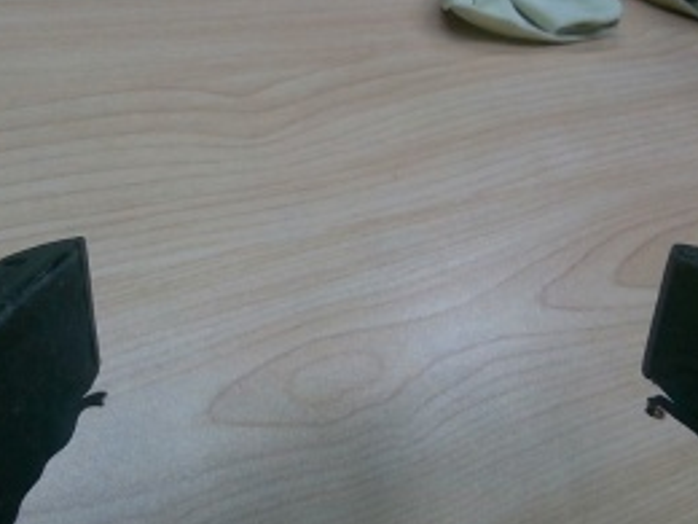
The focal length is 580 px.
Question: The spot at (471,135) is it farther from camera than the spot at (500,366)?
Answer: Yes.

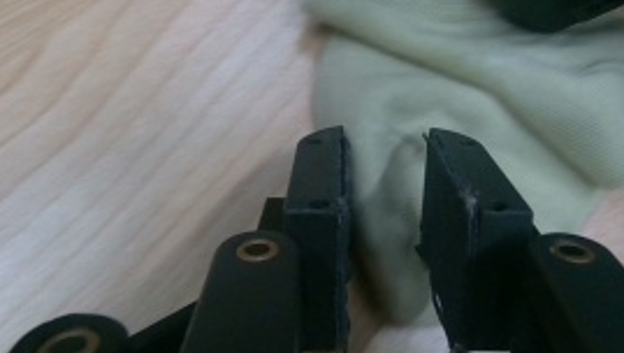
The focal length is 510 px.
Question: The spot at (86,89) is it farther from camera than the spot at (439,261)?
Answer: Yes.

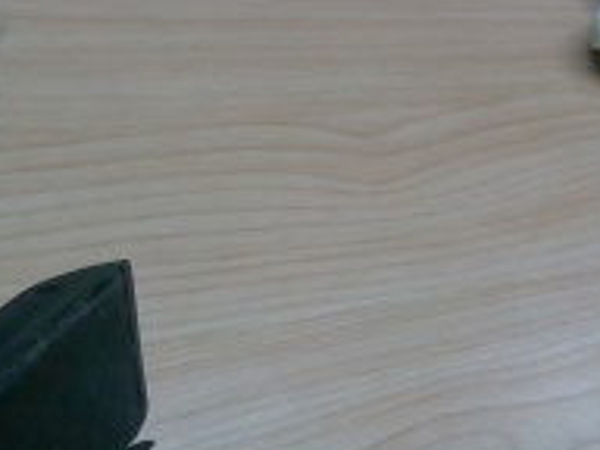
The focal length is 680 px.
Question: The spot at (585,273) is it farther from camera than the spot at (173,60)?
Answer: No.

